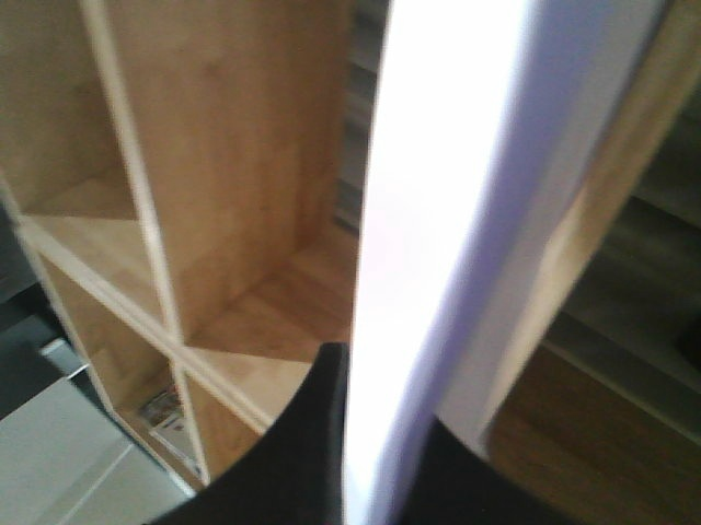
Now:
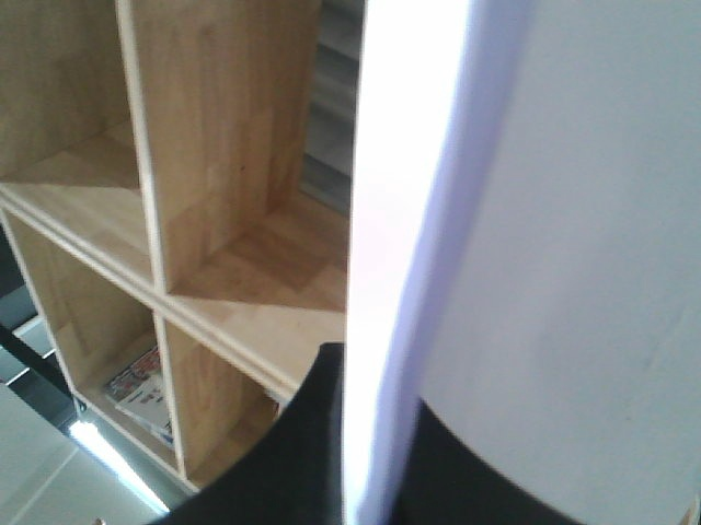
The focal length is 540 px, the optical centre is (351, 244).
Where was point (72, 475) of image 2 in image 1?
[125, 472]
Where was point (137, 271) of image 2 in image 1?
[155, 317]
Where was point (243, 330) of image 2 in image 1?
[262, 390]
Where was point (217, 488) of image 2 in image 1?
on the gripper
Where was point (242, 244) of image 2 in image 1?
[268, 286]
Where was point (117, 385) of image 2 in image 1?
[154, 408]
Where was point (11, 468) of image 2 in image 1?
[68, 463]
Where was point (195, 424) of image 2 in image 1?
[225, 462]
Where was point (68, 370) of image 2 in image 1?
[105, 390]
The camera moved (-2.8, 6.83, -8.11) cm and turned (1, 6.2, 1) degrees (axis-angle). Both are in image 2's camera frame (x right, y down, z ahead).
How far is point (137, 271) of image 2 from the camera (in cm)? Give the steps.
Same point in image 1: (155, 317)
Lens distortion: small
Corrected for the turn = (155, 317) rotated by (-1, -6.2, -1) degrees = (87, 334)
Disparity in y = 334 - 271 = 63 px
Pixels from centre = 334 - 244 = 90 px
Depth = (focal length · move down - pixels from centre · move ahead) / disparity = (540 · 6.83 - 90 · (-8.11)) / 63 = (3688.2 - (-729.9)) / 63 = 4418.1 / 63 = 70.1 cm
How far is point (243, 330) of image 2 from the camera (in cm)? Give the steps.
Same point in image 1: (262, 390)
Lens distortion: small
Corrected for the turn = (262, 390) rotated by (-1, -6.2, -1) degrees = (203, 406)
Disparity in y = 406 - 330 = 76 px
Pixels from centre = 406 - 244 = 162 px
Depth = (focal length · move down - pixels from centre · move ahead) / disparity = (540 · 6.83 - 162 · (-8.11)) / 76 = (3688.2 - (-1313.82)) / 76 = 5002.02 / 76 = 65.8 cm
